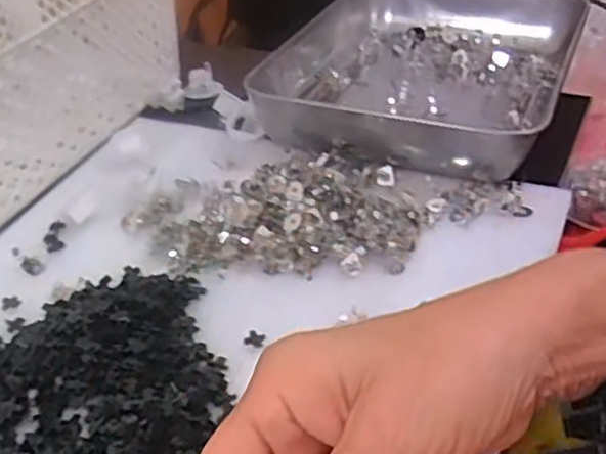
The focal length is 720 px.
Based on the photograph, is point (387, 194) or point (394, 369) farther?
point (387, 194)

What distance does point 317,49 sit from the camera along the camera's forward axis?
0.614 metres

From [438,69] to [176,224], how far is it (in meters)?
0.287

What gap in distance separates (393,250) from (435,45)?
0.287 metres

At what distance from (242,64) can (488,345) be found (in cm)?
48.3

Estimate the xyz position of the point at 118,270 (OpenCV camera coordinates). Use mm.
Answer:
(-106, 25, 409)

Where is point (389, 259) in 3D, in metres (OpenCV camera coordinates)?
(0.047, 0.018, 0.400)

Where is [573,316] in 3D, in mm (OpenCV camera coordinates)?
(84, 28, 229)

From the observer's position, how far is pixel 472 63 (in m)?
0.597

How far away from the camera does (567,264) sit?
0.800ft

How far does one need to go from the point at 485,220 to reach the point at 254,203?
0.445 feet

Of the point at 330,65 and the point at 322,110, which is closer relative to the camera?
the point at 322,110

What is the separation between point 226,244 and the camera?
408 millimetres

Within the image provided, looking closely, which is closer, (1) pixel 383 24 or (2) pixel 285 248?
(2) pixel 285 248

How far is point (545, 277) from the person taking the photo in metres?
0.239

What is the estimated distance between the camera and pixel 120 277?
40.2cm

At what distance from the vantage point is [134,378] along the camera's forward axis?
0.333m

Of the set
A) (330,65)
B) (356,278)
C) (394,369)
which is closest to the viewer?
(394,369)

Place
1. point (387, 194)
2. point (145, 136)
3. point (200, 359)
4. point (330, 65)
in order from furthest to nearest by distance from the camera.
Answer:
point (330, 65) → point (145, 136) → point (387, 194) → point (200, 359)

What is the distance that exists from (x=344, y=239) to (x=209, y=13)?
689mm

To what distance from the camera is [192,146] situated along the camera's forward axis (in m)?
0.505

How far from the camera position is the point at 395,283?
393 mm

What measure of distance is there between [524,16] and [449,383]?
0.468 meters
